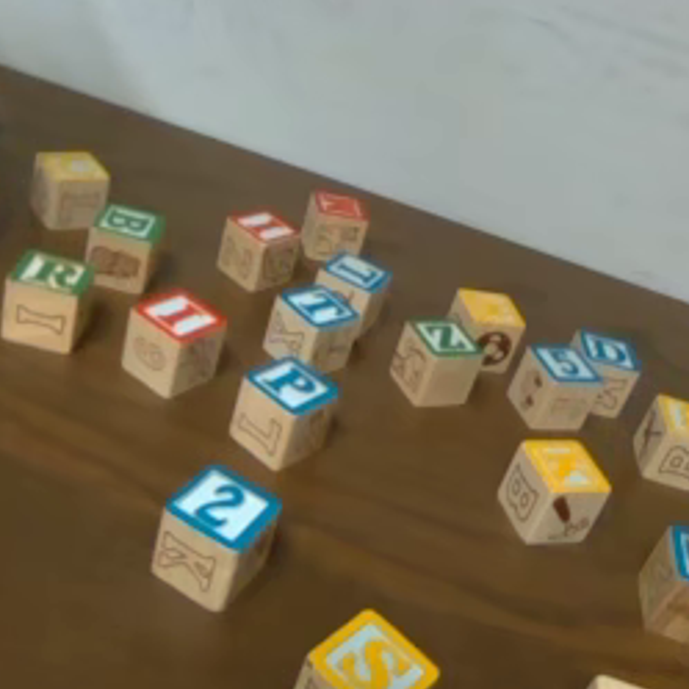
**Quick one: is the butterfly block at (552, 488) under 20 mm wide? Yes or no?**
No.

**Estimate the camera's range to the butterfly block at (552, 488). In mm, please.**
Its depth is about 353 mm.

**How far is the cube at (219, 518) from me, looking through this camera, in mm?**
Depth: 288 mm.

